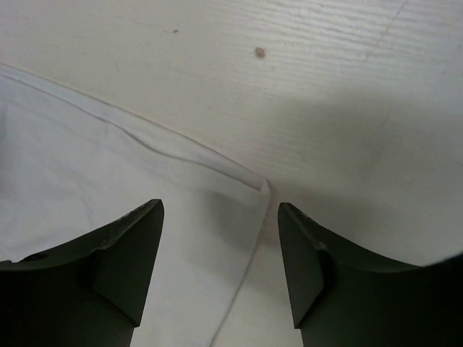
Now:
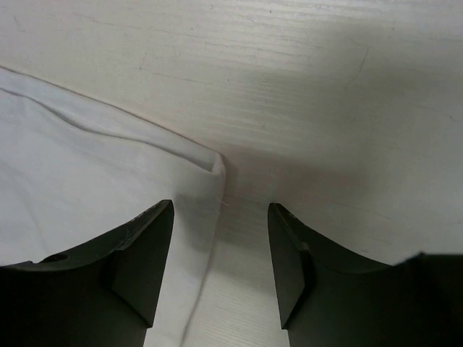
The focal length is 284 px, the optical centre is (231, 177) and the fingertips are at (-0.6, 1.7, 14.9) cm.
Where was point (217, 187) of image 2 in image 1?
[261, 205]
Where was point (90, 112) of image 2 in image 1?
[162, 138]
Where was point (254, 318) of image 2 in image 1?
[276, 333]
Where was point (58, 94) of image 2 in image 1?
[138, 122]
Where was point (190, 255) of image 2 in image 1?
[228, 266]
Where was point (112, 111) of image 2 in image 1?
[181, 139]
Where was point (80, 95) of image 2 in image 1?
[156, 124]
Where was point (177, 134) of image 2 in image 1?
[233, 160]
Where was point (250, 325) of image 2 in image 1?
[274, 340]
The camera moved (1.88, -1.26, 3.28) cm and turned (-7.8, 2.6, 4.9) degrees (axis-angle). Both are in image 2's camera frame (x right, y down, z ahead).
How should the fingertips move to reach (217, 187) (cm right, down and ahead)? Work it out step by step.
Match in image 1: (261, 205)
Lens distortion: small
With the camera's turn undone = (261, 205) rotated by (7.8, -2.6, -4.9) degrees = (249, 164)
Shift in x = 249 - 217 = 32 px
Pixels from centre = 249 - 231 = 18 px
Depth = (focal length × move right - pixels from centre × move ahead) / shift = (284 × 1.88 - 18 × 3.28) / 32 = (533.92 - 59.04) / 32 = 474.88 / 32 = 14.8 cm
Right of the camera = (x - centre x) × depth / focal length = (217 - 231) × 14.8 / 284 = -0.7 cm
Down from the camera = (y - centre y) × depth / focal length = (187 - 177) × 14.8 / 284 = 0.5 cm
Offset = (right, down, depth) - fingertips = (-0.7, 0.5, 14.8) - (-0.6, 1.7, 14.9) = (-0.1, -1.2, -0.1) cm
Between the fingers? maybe
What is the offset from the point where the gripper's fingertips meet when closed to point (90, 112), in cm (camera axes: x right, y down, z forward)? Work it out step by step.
Match in image 1: (162, 138)
Lens distortion: small
With the camera's turn undone = (162, 138) rotated by (7.8, -2.6, -4.9) degrees = (141, 104)
Shift in x = 141 - 90 = 51 px
Pixels from centre = 141 - 231 = -90 px
Depth = (focal length × move right - pixels from centre × move ahead) / shift = (284 × 1.88 - (-90) × 3.28) / 51 = (533.92 - (-295.2)) / 51 = 829.12 / 51 = 16.3 cm
Right of the camera = (x - centre x) × depth / focal length = (90 - 231) × 16.3 / 284 = -8.1 cm
Down from the camera = (y - centre y) × depth / focal length = (112 - 177) × 16.3 / 284 = -3.7 cm
Offset = (right, down, depth) - fingertips = (-8.1, -3.7, 16.3) - (-0.6, 1.7, 14.9) = (-7.5, -5.4, 1.4) cm
Between the fingers? no
